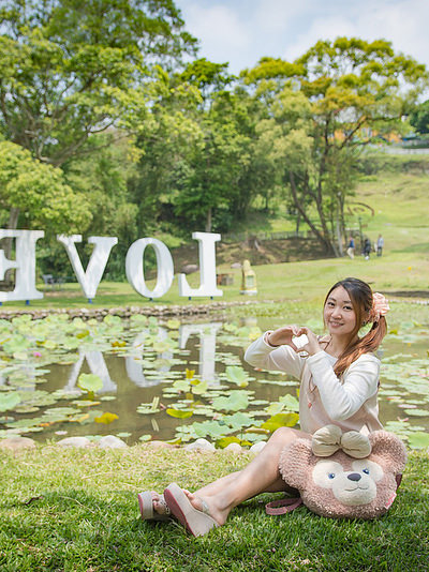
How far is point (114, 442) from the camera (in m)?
3.596
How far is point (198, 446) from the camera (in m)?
3.520
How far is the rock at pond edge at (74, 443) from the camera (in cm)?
360.2
